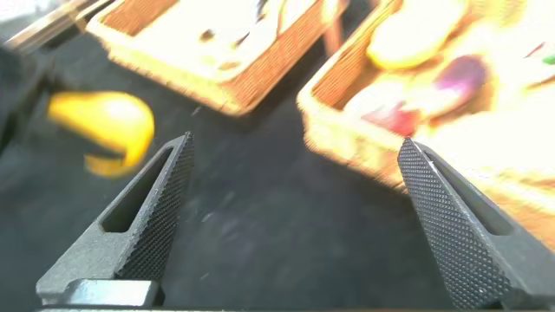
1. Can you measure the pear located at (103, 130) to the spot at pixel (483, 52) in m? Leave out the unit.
0.455
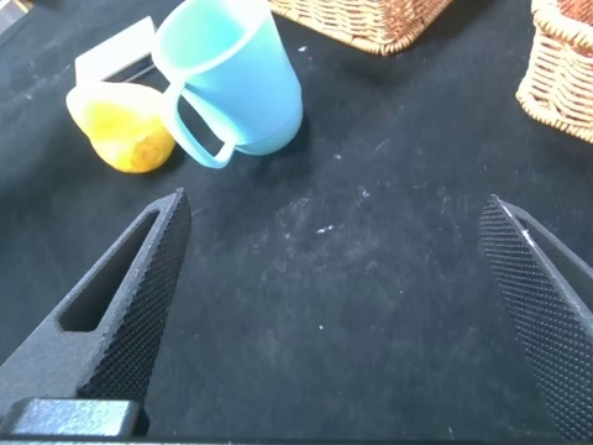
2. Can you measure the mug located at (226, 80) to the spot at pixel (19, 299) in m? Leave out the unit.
0.259
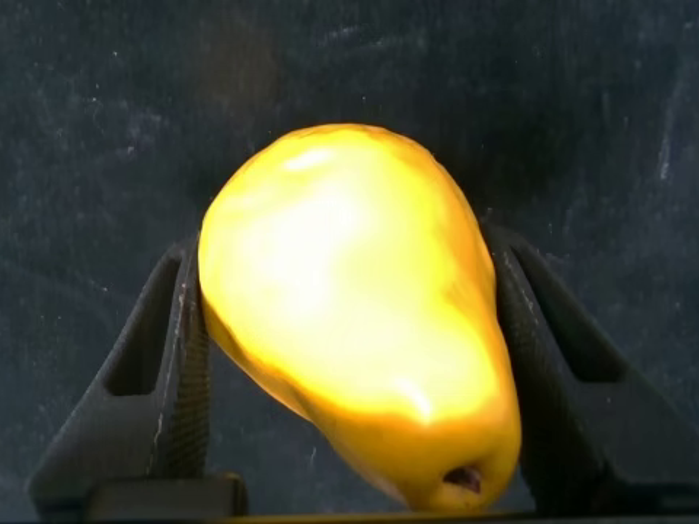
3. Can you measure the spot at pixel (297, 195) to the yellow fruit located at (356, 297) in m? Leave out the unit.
0.024
